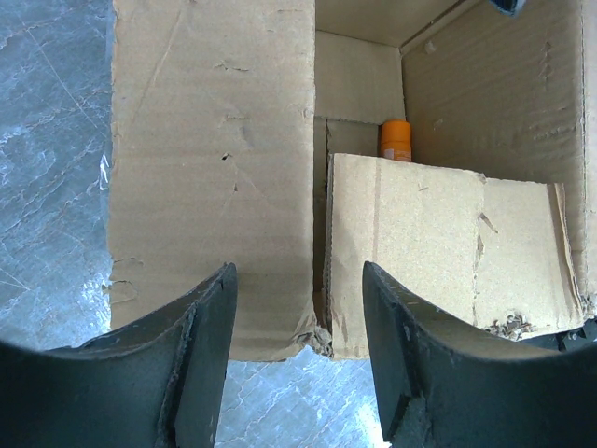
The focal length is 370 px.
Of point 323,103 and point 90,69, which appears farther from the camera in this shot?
point 323,103

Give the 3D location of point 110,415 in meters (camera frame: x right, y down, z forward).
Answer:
(-0.030, 0.030, 0.057)

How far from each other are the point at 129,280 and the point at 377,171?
0.384 feet

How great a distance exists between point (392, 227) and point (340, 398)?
10.23 inches

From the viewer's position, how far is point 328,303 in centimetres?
16.0

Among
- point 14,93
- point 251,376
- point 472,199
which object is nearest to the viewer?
point 472,199

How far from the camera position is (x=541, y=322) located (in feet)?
0.682

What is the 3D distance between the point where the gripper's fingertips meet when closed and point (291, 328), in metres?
0.025

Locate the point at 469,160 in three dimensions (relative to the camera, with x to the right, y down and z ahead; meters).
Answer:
(0.141, -0.055, 0.311)

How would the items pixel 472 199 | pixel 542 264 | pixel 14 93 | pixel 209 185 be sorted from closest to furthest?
pixel 209 185 < pixel 472 199 < pixel 542 264 < pixel 14 93

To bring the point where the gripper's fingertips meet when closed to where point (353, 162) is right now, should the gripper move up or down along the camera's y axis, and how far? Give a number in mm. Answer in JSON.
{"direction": "up", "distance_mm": 47}

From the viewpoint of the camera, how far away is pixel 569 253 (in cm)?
22.5

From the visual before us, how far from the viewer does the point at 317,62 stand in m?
0.361

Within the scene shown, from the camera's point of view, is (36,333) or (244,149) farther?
(36,333)

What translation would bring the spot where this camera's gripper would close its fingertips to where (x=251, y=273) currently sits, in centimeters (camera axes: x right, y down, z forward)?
(-2.0, 0.1, 0.4)

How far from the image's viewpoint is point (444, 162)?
34.2 centimetres

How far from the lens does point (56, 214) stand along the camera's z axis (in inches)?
10.90

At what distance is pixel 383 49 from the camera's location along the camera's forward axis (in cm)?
39.2

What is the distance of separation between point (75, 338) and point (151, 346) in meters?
0.265

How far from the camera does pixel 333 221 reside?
0.528 ft

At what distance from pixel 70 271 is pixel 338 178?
0.235 metres

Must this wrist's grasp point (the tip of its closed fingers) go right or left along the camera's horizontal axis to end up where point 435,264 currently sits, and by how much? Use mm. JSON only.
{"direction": "right", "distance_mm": 67}

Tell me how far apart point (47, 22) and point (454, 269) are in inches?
13.31

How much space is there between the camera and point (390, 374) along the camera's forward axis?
0.333 ft

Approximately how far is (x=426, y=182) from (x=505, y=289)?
0.079 meters

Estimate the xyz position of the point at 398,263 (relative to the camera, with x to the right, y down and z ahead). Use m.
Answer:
(0.044, 0.018, 0.171)
